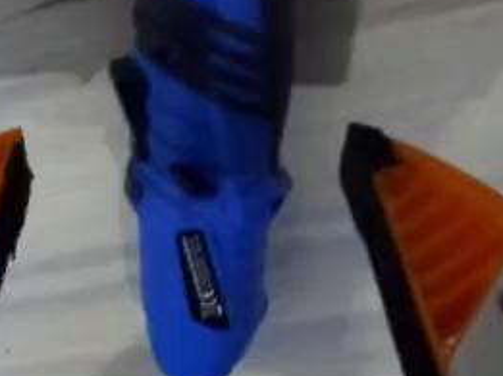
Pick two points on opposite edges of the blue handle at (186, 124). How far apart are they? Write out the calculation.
True size: about 4.7 cm
Endpoints: (130, 124), (282, 124)
Size in pixels = 282 - 130 = 152 px
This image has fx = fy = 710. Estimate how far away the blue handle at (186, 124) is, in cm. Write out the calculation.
Depth = focal length * true size / size in pixels = 710 * 4.7 / 152 = 22.0 cm
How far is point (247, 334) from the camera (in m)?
0.265
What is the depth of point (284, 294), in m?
0.311
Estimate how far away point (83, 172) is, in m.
0.268
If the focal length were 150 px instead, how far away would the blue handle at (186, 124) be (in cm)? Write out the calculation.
Depth = focal length * true size / size in pixels = 150 * 4.7 / 152 = 4.6 cm
